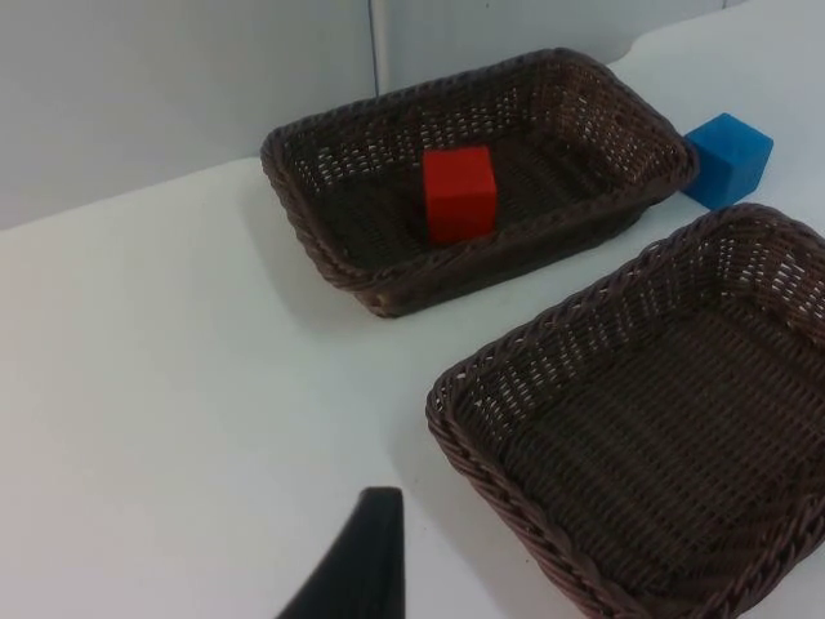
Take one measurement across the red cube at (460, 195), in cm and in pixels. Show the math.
True size ~ 5.0 cm
Edges: (425, 198), (496, 192)
Size in pixels = sqrt((496 - 425)**2 + (198 - 192)**2) = 71 px
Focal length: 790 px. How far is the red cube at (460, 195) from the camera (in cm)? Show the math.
Distance = focal length * true size / size in pixels = 790 * 5.0 / 71 = 55.6 cm
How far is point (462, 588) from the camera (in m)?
0.447
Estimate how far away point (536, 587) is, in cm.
44.6
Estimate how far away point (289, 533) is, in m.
0.472
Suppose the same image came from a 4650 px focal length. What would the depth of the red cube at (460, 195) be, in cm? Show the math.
Distance = focal length * true size / size in pixels = 4650 * 5.0 / 71 = 327.5 cm
